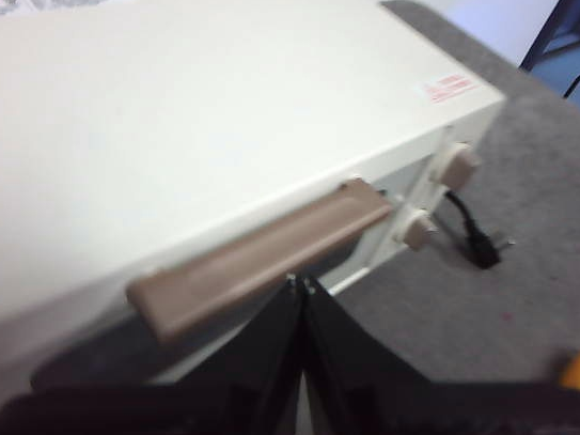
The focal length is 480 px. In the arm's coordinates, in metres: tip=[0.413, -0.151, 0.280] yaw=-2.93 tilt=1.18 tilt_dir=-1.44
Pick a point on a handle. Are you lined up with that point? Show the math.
Handle: pixel (261, 253)
Going straight down, the gripper lands at: (272, 407)
Gap right in the picture ≈ -0.007 m
Gap up in the picture ≈ 0.070 m
Picture right, in the arm's axes = (cos(yaw), sin(yaw)) = (cos(-2.93), sin(-2.93)) = (-0.978, -0.210)
Picture up, in the arm's axes = (-sin(yaw), cos(yaw)) = (0.210, -0.978)
Move = gap right × picture right + gap up × picture up = -0.007 × (-0.978, -0.210) + 0.070 × (0.210, -0.978) = (0.022, -0.067) m
New position = tip + move = (0.413, -0.151) + (0.022, -0.067) = (0.435, -0.218) m
Distance to move = √(0.022² + (-0.067)²) = 0.071 m
Lined up (within 0.02 m)? 0.071 ≥ 0.02, so no
